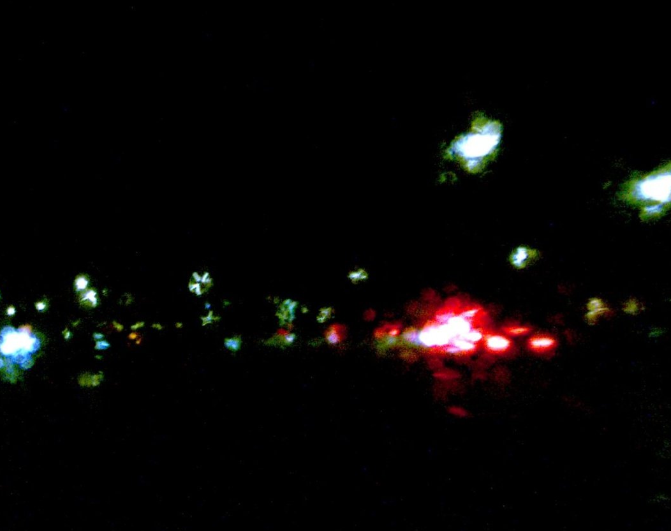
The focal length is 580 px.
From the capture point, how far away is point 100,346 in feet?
113

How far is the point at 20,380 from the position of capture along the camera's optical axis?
703 inches

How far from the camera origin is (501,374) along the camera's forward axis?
1064 centimetres

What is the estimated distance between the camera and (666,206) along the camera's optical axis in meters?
17.5

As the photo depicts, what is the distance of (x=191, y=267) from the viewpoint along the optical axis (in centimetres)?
6070

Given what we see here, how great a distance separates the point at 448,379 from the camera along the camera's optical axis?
10.4 meters

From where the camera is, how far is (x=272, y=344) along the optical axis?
119 feet

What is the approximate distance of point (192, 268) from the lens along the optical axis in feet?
199

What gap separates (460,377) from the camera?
10.5m

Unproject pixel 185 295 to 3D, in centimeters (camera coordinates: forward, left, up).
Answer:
(6119, 1586, -297)
